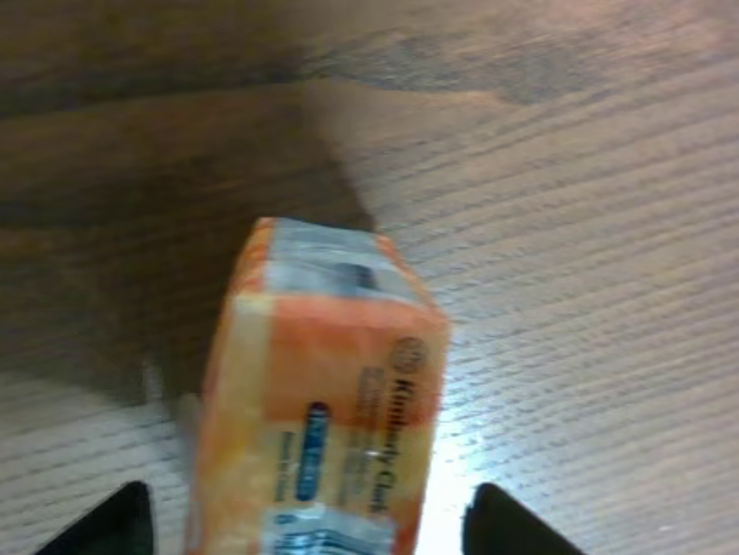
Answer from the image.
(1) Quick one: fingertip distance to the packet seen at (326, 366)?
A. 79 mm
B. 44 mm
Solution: B
